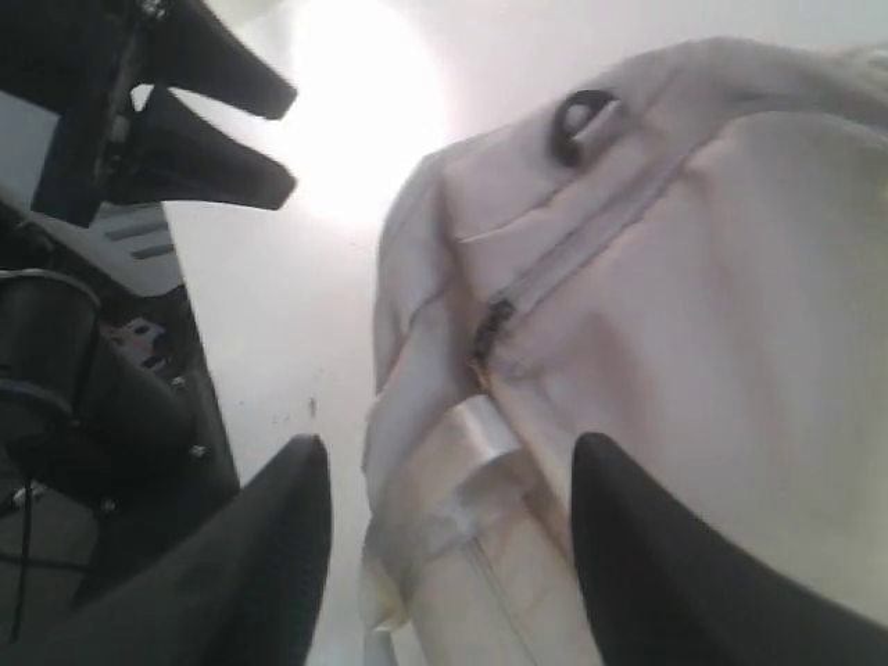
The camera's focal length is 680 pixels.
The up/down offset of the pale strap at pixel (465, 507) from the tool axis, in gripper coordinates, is 0.118 m down.
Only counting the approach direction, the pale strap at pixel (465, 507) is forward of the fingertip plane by 0.153 m.
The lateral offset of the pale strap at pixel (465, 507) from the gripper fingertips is 0.010 m right.
